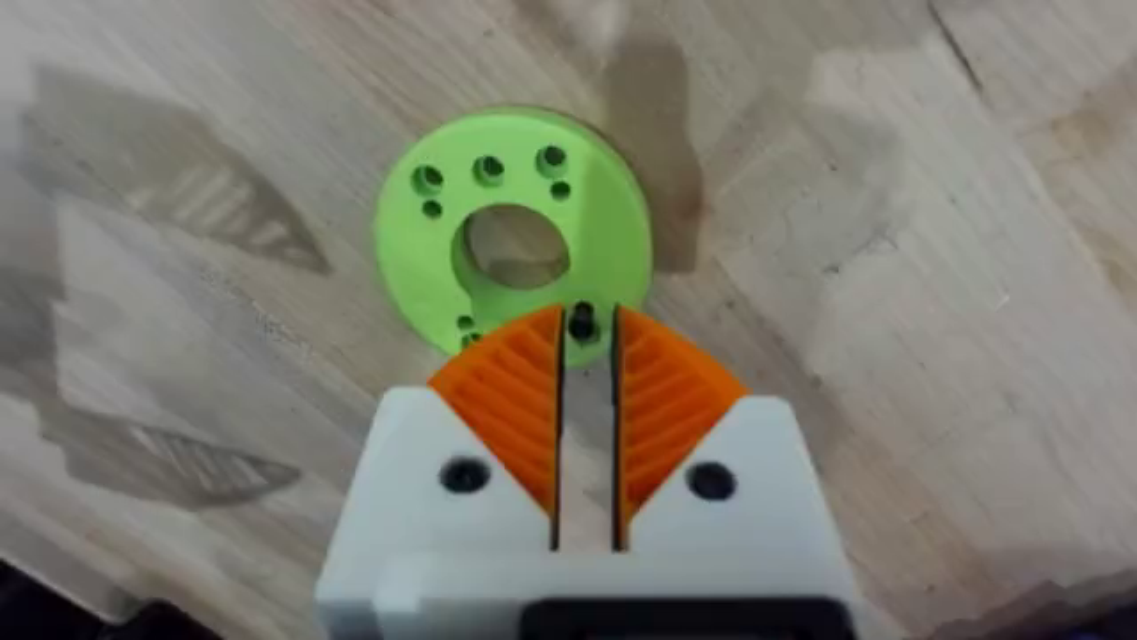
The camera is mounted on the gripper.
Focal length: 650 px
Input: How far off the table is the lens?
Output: 8.1 in
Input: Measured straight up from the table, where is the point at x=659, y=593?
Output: 5.7 in
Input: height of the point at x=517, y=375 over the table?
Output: 3.5 in
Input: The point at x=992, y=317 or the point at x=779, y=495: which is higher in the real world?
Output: the point at x=779, y=495
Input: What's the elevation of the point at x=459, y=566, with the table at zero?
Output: 5.6 in
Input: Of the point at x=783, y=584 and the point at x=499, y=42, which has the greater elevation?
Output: the point at x=783, y=584
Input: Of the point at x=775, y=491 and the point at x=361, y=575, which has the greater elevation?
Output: the point at x=361, y=575
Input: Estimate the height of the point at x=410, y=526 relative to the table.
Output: 5.3 in
